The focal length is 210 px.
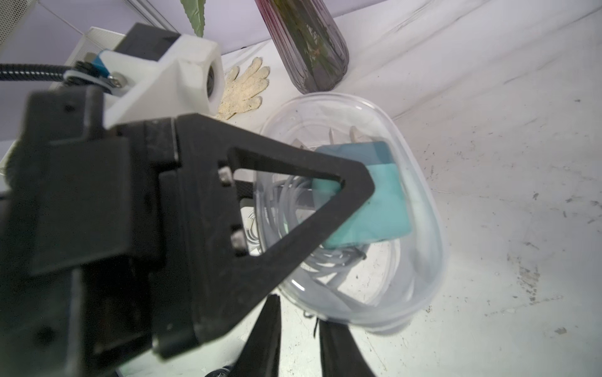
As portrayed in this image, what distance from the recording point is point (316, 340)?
0.24 m

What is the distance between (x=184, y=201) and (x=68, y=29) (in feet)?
2.33

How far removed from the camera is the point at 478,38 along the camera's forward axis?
268mm

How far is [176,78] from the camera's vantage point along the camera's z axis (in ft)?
0.35

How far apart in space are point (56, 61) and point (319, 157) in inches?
27.27

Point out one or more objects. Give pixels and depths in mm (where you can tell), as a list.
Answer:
- coiled white cable (286, 209)
- oval transparent case (424, 248)
- teal plug adapter (381, 201): 98 mm

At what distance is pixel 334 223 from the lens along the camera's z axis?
8.1 cm

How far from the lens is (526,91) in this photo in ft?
0.73

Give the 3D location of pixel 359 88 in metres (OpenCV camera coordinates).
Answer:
(0.098, -0.141, 0.333)

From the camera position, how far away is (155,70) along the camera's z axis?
99 millimetres

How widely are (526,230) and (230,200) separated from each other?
0.26 metres

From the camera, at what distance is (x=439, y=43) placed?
11.50 inches

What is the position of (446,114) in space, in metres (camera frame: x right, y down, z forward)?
(0.182, -0.079, 0.256)

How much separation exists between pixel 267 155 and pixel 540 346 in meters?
0.25

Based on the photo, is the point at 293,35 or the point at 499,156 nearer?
the point at 499,156

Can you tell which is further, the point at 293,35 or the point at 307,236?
the point at 293,35

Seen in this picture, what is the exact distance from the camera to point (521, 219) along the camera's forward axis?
193mm

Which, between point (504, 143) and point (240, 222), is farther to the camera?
point (504, 143)
